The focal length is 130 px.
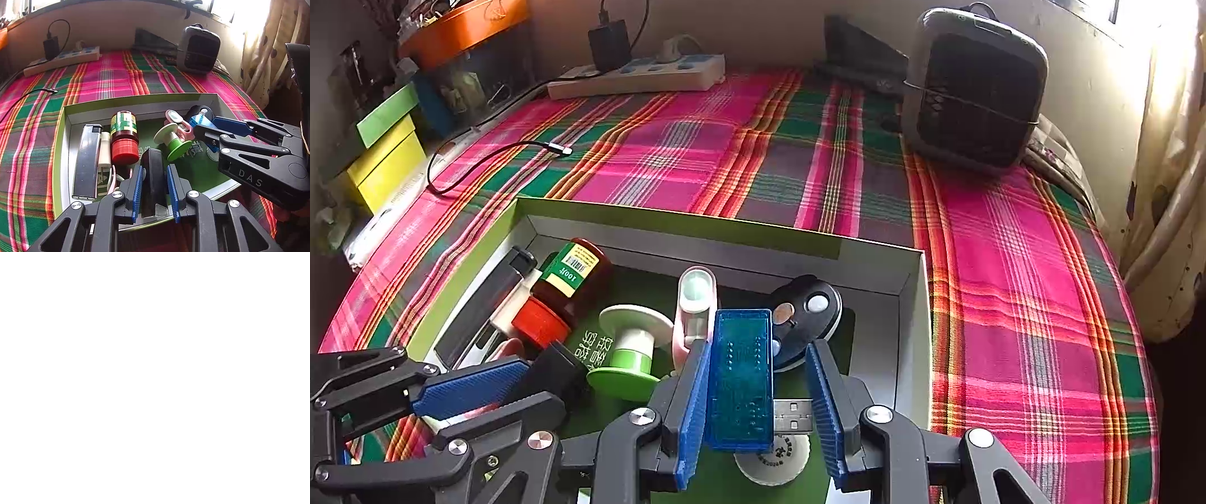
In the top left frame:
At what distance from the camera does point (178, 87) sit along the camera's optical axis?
0.28 meters

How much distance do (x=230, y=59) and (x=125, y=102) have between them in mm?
639

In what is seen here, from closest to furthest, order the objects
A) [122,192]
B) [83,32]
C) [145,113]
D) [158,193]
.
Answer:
1. [122,192]
2. [158,193]
3. [145,113]
4. [83,32]

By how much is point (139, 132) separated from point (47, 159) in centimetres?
12.9

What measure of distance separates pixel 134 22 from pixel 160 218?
516 millimetres

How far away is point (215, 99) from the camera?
22.0cm

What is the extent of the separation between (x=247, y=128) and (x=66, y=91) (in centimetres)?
30.2

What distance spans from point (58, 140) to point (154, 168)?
10.3cm

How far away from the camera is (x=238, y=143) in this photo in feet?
0.32

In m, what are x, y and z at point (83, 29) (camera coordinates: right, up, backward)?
(-0.238, 0.329, -0.320)

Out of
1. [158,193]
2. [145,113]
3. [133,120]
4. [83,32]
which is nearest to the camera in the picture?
[158,193]

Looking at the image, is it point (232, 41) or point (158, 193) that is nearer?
point (158, 193)

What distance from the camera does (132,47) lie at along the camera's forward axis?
16.89 inches

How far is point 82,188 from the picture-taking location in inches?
3.60

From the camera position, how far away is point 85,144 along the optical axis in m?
0.12

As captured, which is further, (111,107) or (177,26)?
(177,26)

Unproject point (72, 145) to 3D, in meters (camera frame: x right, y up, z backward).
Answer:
(-0.104, -0.024, -0.146)

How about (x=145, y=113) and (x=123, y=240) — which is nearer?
(x=123, y=240)

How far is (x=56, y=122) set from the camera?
0.540ft

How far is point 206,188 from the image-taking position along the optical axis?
138 mm

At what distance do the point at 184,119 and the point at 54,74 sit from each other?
1.100 feet

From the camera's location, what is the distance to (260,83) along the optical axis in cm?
43.0

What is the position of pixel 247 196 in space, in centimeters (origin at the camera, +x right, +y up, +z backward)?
(13.1, -9.6, -13.6)
